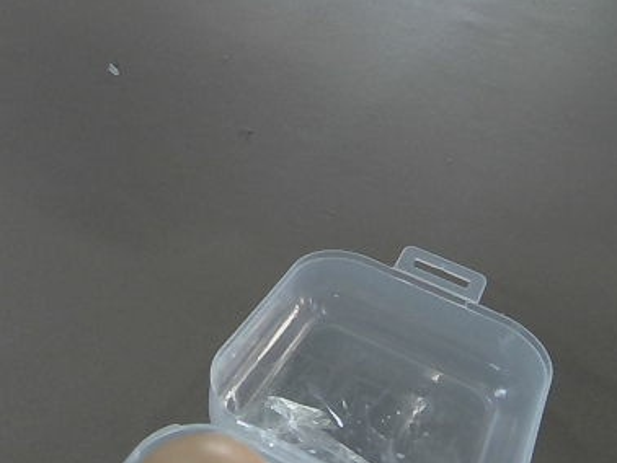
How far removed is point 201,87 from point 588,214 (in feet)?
0.729

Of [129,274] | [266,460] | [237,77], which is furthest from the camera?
[237,77]

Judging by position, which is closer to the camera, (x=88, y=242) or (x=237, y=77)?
(x=88, y=242)

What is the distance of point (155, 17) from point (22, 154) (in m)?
0.171

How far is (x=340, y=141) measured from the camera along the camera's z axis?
0.413 m

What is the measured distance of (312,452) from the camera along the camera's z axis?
25.3 centimetres

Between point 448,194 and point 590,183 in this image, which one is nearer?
point 448,194

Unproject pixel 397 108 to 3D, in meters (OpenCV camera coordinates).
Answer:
(0.053, -0.073, 0.450)

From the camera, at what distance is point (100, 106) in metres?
0.402

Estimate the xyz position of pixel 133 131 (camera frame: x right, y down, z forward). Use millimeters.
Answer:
(-90, -52, 390)

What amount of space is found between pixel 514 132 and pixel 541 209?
7.4cm

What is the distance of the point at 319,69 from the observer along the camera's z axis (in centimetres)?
47.2

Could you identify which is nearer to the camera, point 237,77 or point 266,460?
point 266,460

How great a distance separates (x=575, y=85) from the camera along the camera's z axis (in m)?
0.510

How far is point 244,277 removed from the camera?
32.0cm

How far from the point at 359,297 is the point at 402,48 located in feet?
0.864

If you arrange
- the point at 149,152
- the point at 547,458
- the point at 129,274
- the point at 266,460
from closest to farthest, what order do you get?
1. the point at 266,460
2. the point at 547,458
3. the point at 129,274
4. the point at 149,152

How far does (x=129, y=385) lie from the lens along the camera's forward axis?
270mm

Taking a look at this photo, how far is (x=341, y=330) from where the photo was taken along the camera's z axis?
300mm

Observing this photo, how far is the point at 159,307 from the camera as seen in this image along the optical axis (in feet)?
0.984

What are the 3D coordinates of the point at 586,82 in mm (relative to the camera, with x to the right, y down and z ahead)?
(188, -101, 517)

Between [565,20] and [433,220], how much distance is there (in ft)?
1.011

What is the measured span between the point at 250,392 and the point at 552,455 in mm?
112
